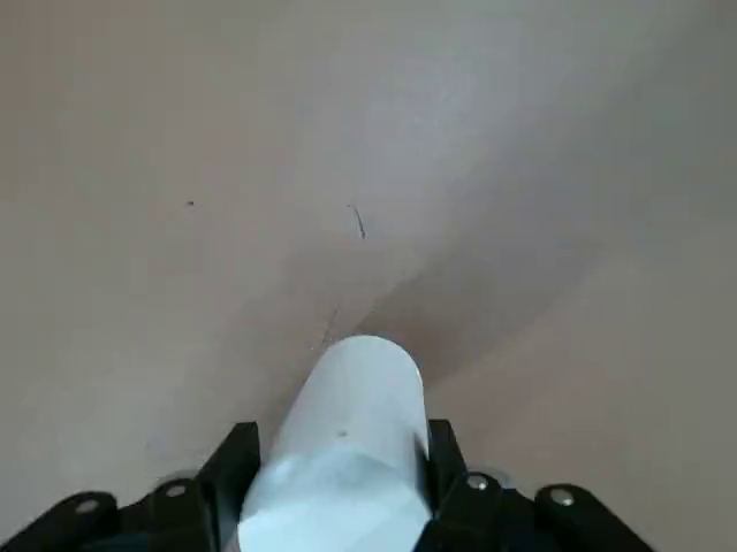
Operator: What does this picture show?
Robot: It shows a white, rounded object between the black fingers of a gripper, against a plain pale surface.
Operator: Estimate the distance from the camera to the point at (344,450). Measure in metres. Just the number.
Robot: 0.115
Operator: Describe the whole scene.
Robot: A black two-fingered gripper reaches in from the bottom of the view, with a white, rounded object between its fingers. Behind it is a plain, pale surface with soft shadows and a few small dark marks. Nothing else stands out in the scene.
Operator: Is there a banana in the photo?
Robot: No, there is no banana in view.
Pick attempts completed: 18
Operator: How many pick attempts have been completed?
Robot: 18 pick attempts have been completed.
